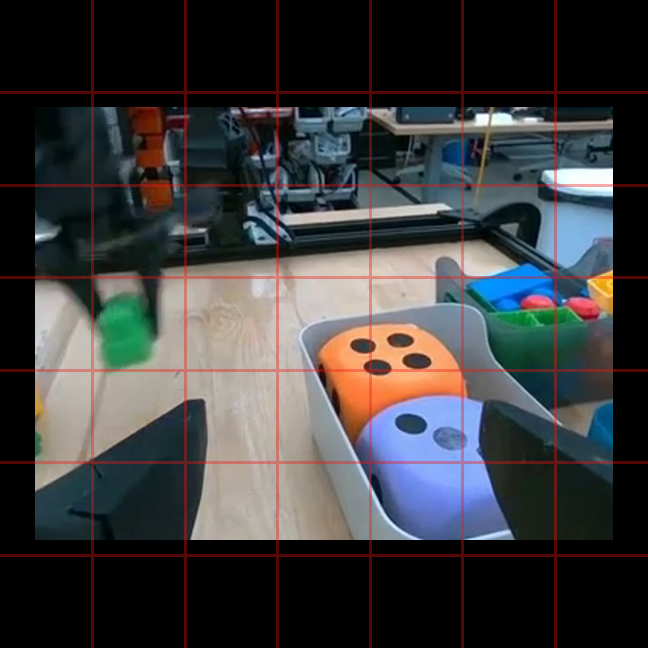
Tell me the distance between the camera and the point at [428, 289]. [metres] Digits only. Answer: 0.594
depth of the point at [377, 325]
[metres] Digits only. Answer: 0.369
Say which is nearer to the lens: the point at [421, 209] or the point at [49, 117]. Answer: point at [49, 117]
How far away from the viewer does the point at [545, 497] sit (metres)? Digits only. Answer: 0.083
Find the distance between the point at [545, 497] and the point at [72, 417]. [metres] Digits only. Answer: 0.391
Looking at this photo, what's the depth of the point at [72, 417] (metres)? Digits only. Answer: 0.388
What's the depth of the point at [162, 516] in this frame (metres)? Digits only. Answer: 0.077
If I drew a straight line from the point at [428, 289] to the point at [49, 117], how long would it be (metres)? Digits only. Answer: 0.424
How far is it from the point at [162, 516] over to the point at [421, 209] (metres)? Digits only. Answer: 0.805
